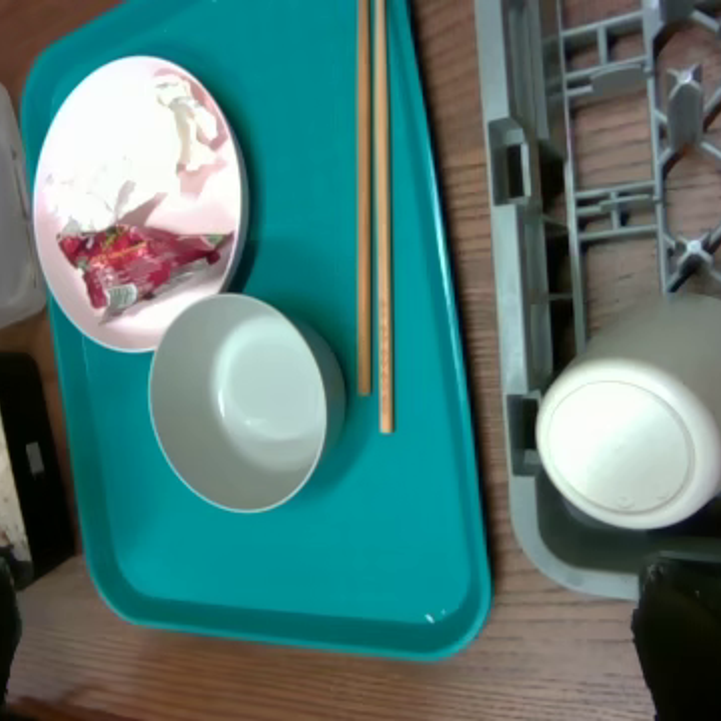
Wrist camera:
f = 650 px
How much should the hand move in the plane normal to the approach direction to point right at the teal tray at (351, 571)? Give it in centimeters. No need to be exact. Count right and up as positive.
1, -20
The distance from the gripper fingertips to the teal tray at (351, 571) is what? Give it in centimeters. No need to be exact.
30
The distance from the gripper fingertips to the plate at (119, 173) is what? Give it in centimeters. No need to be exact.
40
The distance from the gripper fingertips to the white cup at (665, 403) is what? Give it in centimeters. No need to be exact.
14
